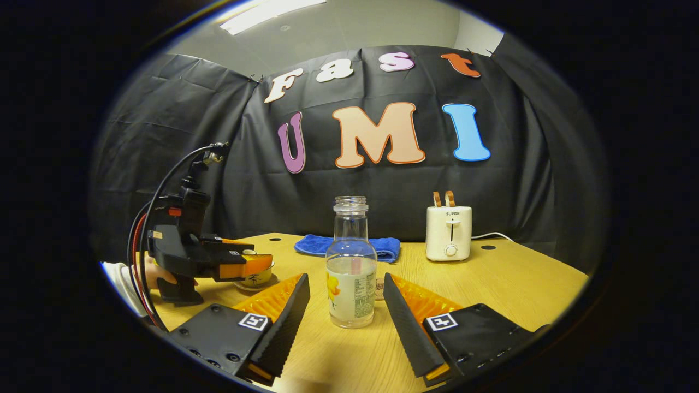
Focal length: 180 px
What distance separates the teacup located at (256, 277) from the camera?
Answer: 0.241 m
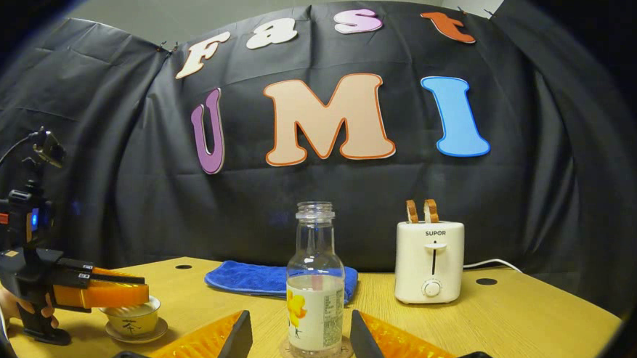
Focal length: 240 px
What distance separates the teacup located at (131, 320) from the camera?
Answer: 0.143 m
